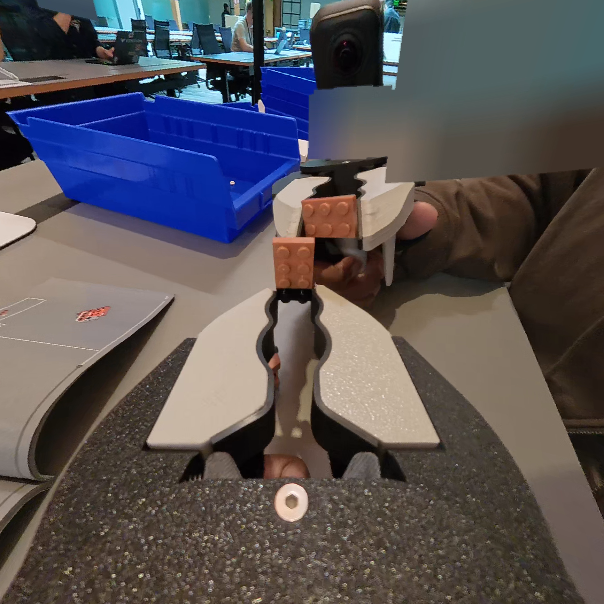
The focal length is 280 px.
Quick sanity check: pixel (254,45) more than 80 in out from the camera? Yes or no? No
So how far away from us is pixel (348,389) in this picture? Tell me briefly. 3.0 in or so.
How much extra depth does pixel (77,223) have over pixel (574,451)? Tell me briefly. Just about 6.3 in.
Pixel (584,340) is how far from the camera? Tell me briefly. 8.4 in from the camera.
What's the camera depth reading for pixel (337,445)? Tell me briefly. About 2.8 in from the camera.
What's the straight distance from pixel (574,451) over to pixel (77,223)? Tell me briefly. Roughly 21.4 in.
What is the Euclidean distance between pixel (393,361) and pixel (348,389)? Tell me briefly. About 0.7 in apart.
